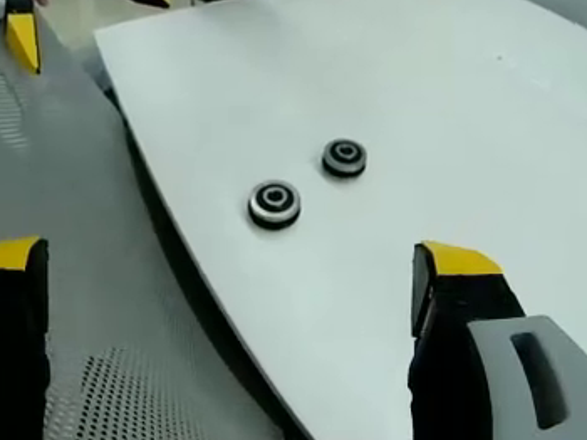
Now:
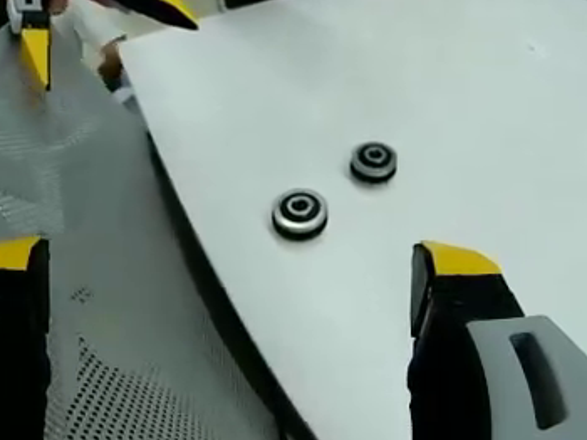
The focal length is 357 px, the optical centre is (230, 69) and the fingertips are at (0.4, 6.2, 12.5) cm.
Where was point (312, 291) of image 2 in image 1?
[289, 280]
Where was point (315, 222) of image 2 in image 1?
[289, 213]
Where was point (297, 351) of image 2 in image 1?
[276, 337]
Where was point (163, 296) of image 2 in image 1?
[145, 281]
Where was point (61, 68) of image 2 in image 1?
[48, 53]
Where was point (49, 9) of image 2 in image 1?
out of view
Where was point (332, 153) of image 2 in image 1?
[305, 147]
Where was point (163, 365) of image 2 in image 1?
[142, 352]
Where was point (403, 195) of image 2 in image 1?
[373, 191]
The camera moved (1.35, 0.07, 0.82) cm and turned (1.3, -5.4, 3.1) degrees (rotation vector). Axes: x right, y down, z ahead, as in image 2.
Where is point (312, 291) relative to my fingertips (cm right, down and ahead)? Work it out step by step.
In image 1: (289, 280)
Lens distortion: too large to triangulate
Depth by eye ≈ 20.6 cm
Right of the camera ≈ 5.6 cm
Down from the camera ≈ 15.1 cm
Offset = (right, down, depth) - fingertips = (5.6, 15.1, 20.6) - (0.4, 6.2, 12.5) = (5.2, 8.9, 8.1) cm
Would the fingertips close on that exact spot? no
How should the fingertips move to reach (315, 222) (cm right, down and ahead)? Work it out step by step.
In image 1: (289, 213)
Lens distortion: too large to triangulate
Depth by eye ≈ 24.2 cm
Right of the camera ≈ 6.3 cm
Down from the camera ≈ 11.3 cm
Offset = (right, down, depth) - fingertips = (6.3, 11.3, 24.2) - (0.4, 6.2, 12.5) = (5.9, 5.1, 11.7) cm
Would the fingertips close on that exact spot? no
